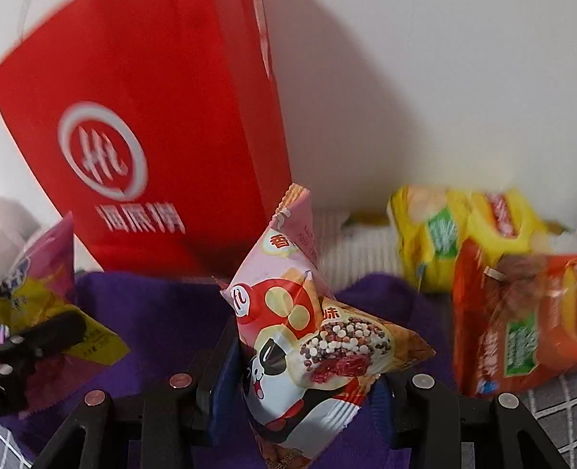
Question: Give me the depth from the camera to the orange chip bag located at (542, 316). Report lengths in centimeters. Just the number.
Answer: 14.4

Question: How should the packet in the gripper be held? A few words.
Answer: Gently, without crushing it

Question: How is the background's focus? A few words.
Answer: Slightly soft and blurry

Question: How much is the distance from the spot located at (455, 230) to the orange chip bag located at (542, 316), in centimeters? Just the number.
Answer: 10.2

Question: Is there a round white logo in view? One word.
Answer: Yes

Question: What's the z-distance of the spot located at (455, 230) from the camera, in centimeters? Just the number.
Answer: 21.6

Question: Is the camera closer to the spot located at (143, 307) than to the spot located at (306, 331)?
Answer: No

